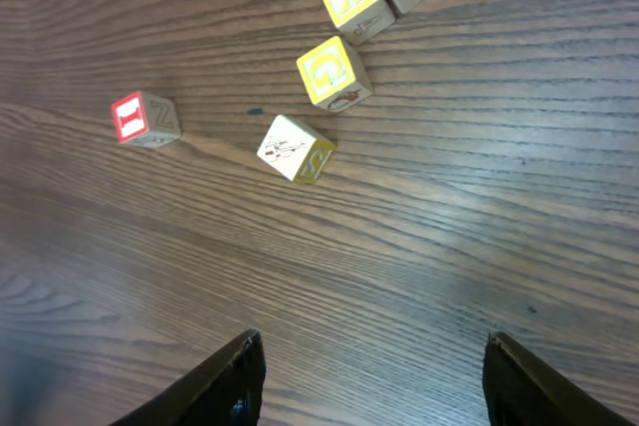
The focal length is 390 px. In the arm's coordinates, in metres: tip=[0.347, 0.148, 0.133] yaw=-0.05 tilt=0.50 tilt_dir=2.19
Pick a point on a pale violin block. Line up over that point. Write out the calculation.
Pale violin block: at (370, 21)
Going straight down, the gripper lands at: (448, 260)
Error right in the picture: about -0.045 m
Error up in the picture: about 0.140 m
Picture right, in the arm's axes = (cos(yaw), sin(yaw)) = (cos(-0.05), sin(-0.05)) = (0.999, -0.050)
Picture up, in the arm's axes = (-sin(yaw), cos(yaw)) = (0.050, 0.999)
Move = error right * picture right + error up * picture up = -0.045 * (0.999, -0.050) + 0.140 * (0.050, 0.999) = (-0.038, 0.142) m
Goal = tip + move = (0.347, 0.148) + (-0.038, 0.142) = (0.309, 0.290) m
Distance to move = sqrt((-0.038)^2 + 0.142^2) = 0.147 m
Lined up already (within 0.02 m)? 0.147 >= 0.02, so no
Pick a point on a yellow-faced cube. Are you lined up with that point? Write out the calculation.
Yellow-faced cube: at (297, 149)
Going straight down, the gripper lands at: (448, 260)
Error right in the picture: about -0.084 m
Error up in the picture: about 0.065 m
Picture right, in the arm's axes = (cos(yaw), sin(yaw)) = (cos(-0.05), sin(-0.05)) = (0.999, -0.050)
Picture up, in the arm's axes = (-sin(yaw), cos(yaw)) = (0.050, 0.999)
Move = error right * picture right + error up * picture up = -0.084 * (0.999, -0.050) + 0.065 * (0.050, 0.999) = (-0.081, 0.069) m
Goal = tip + move = (0.347, 0.148) + (-0.081, 0.069) = (0.266, 0.217) m
Distance to move = sqrt((-0.081)^2 + 0.069^2) = 0.106 m
Lined up (within 0.02 m)? 0.106 >= 0.02, so no
